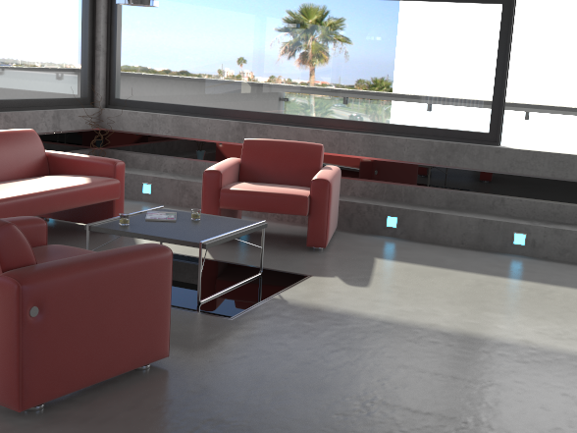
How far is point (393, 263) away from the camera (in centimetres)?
756

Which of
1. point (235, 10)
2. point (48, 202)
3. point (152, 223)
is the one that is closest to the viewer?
point (152, 223)

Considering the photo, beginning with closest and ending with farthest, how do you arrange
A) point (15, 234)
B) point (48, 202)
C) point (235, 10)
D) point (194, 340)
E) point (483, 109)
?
point (15, 234)
point (194, 340)
point (48, 202)
point (483, 109)
point (235, 10)

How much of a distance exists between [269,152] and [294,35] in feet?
5.34

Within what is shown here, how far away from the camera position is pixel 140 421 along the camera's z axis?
403 cm

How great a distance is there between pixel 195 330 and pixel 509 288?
2.81m

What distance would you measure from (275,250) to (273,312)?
6.30 ft

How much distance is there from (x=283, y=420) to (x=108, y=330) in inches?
38.6

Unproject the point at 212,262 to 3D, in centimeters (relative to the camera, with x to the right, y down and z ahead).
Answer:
(-63, 38, 719)

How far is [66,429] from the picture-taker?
390 centimetres

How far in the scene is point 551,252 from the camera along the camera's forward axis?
813 cm

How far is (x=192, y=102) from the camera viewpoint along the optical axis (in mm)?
10082

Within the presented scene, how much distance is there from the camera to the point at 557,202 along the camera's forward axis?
8422mm

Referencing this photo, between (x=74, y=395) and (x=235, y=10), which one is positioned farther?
(x=235, y=10)

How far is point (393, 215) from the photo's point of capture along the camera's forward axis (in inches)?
342

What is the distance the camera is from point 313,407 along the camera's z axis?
4309 millimetres

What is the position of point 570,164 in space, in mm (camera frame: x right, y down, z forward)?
(2708, -499, 8322)

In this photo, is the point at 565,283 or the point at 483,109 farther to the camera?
the point at 483,109

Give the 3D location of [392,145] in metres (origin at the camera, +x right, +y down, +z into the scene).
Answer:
(1.07, -0.73, 9.00)

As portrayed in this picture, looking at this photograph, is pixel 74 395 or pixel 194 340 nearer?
pixel 74 395

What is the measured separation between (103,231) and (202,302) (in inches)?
35.5

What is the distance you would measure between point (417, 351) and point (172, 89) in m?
5.83

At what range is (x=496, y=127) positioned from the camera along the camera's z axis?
8.69m
